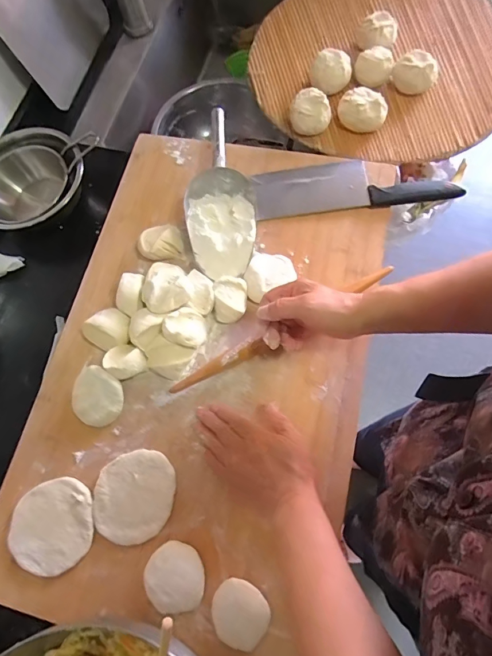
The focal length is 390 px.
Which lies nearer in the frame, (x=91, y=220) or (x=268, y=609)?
(x=268, y=609)

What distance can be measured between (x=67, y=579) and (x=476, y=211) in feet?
4.857

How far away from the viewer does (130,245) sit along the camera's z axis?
0.558 metres

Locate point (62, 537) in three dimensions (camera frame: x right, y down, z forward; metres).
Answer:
(-0.207, 0.236, 0.443)

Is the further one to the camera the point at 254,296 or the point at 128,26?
the point at 128,26

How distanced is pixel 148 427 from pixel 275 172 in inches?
15.54

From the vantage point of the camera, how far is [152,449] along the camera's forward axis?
1.536ft

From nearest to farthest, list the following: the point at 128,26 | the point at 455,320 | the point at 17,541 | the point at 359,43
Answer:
the point at 455,320
the point at 17,541
the point at 359,43
the point at 128,26

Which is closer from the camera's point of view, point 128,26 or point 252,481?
point 252,481

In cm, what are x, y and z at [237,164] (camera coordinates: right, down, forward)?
(-1.3, -24.7, 59.6)

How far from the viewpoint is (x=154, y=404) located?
19.18 inches

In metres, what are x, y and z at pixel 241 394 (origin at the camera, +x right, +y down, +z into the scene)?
(-0.006, 0.082, 0.485)

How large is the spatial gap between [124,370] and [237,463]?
17.3 cm

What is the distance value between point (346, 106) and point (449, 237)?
3.080 ft

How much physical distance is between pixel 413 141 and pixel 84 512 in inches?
26.28

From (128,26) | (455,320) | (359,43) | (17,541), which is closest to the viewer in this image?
(455,320)

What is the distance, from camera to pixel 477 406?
27.0cm

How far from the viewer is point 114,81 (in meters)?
0.723

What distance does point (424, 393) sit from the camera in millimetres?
419

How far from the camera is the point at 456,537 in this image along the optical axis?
226 millimetres

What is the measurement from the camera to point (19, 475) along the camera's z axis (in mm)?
474

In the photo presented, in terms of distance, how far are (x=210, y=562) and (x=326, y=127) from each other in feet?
1.947

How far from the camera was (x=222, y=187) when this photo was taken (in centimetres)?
54.9
